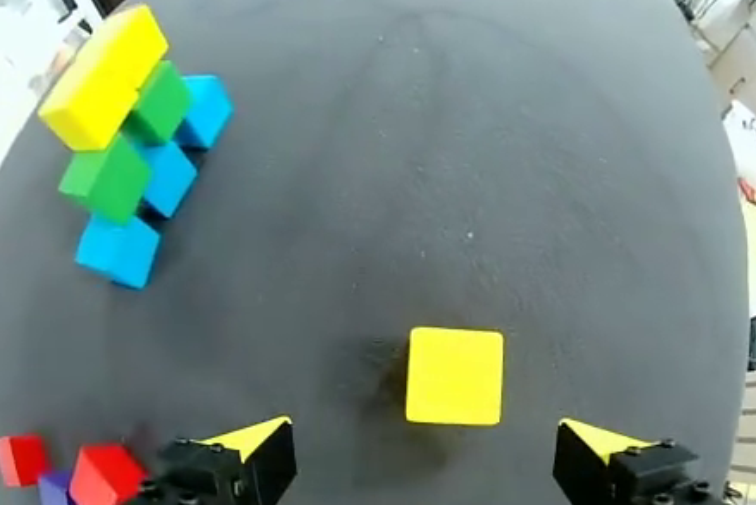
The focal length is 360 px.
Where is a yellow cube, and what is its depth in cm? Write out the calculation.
Pixel: (453, 371)
Opposite edges: (409, 374), (502, 379)
Span in pixels = √((502 − 409)² + (379 − 374)²) = 93 px
Actual span ≈ 3.0 cm
Distance = focal length × actual span ÷ span in pixels = 360 × 3.0 ÷ 93 = 11.6 cm
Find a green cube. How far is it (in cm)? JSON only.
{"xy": [121, 185], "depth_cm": 10.7}
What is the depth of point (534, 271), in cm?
15.6
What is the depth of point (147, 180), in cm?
12.3
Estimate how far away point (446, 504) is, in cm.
12.7
